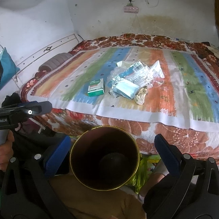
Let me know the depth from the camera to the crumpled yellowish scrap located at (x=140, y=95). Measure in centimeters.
approx. 35.1 cm
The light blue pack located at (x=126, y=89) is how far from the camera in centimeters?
approx. 37.5 cm
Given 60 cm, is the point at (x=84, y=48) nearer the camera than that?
no
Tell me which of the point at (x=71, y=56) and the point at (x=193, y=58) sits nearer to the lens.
the point at (x=193, y=58)
